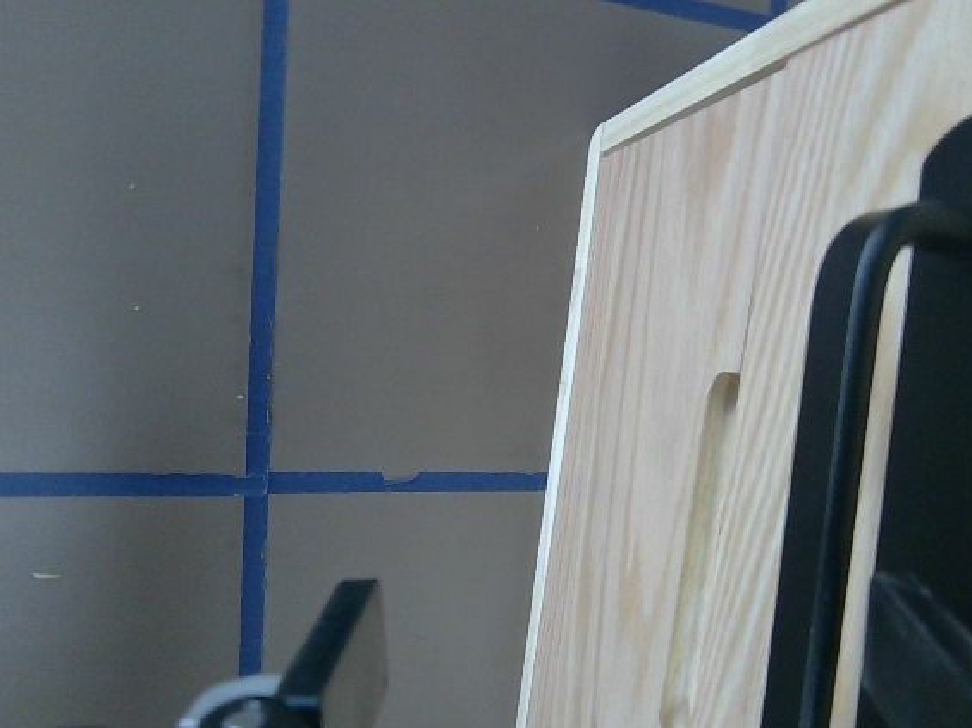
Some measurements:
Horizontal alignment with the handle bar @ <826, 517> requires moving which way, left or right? Right
